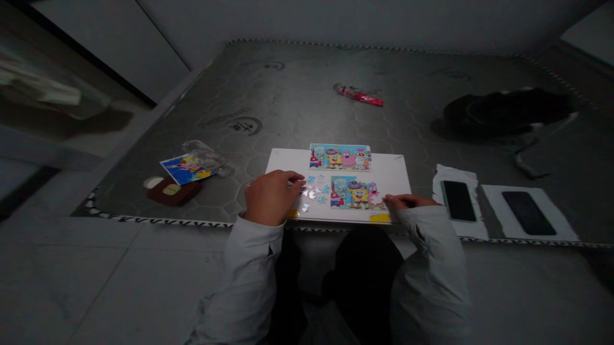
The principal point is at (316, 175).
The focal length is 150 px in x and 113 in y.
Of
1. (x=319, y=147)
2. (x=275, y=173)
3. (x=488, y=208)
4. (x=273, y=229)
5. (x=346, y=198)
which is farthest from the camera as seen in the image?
(x=488, y=208)

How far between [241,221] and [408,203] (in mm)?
300

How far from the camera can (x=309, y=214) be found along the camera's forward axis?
318mm

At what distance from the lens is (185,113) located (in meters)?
0.611

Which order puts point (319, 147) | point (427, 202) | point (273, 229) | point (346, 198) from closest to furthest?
point (273, 229), point (427, 202), point (346, 198), point (319, 147)

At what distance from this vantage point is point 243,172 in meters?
0.492

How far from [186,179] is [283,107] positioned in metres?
0.532

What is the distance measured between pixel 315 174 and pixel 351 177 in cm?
8.8

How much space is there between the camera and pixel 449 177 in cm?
49.2

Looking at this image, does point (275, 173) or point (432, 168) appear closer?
point (275, 173)

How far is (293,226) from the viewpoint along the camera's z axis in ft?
1.380

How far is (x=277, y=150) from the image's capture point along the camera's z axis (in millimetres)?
380

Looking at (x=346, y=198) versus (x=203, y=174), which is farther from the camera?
(x=203, y=174)

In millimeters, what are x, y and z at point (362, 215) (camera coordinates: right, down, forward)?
(99, 114, 319)

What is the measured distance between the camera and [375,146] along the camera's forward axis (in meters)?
0.568

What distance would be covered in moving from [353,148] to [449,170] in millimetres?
383

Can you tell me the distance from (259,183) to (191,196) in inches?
14.48

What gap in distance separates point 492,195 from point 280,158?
67.4 centimetres

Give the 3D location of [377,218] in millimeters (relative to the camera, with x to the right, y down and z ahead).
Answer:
(130, 121, 317)

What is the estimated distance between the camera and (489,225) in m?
0.436

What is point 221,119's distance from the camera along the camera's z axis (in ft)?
1.984

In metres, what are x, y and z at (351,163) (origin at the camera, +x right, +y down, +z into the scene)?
(0.087, -0.037, 0.369)
